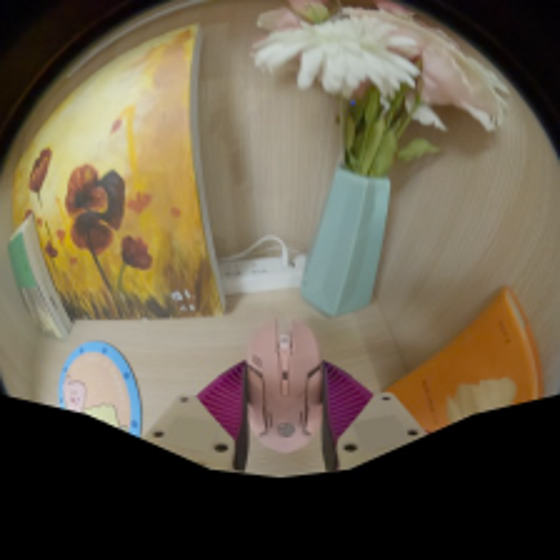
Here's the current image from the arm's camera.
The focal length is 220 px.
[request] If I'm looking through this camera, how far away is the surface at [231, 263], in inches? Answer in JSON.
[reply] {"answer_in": 13.2}
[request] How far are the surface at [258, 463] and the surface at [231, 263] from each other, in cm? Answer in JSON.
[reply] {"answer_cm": 28.3}
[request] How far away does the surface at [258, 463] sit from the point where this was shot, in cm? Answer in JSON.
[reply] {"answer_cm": 17.1}
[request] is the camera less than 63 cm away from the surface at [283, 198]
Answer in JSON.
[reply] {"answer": true}
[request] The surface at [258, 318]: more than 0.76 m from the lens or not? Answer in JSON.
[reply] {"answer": false}
